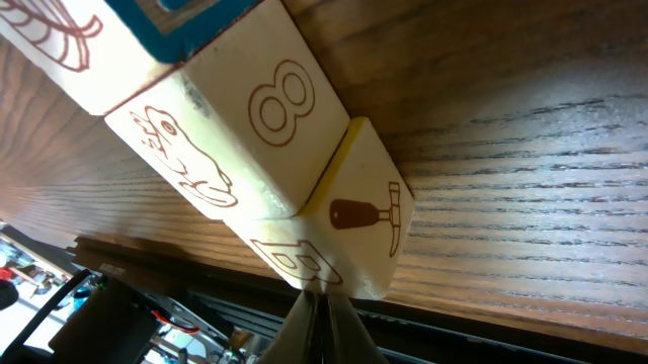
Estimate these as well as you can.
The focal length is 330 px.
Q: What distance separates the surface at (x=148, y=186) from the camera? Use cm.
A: 16.5
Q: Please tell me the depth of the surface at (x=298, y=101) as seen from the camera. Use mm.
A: 64
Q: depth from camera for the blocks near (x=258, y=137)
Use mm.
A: 57
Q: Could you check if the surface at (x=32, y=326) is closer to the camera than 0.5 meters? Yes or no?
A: yes
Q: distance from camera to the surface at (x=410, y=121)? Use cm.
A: 7.1
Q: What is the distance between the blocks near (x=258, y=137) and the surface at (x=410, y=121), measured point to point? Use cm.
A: 3.4
